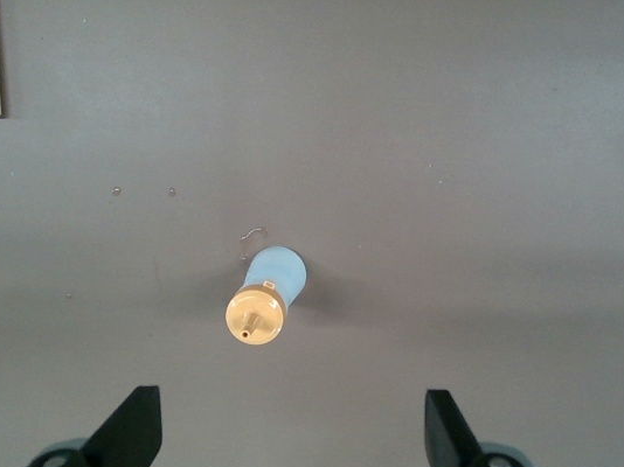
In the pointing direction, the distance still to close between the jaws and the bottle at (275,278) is 29 cm.
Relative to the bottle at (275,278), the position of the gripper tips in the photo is lower.
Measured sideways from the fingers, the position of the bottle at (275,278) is 4 cm to the left.
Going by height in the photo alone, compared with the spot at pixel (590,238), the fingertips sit lower.
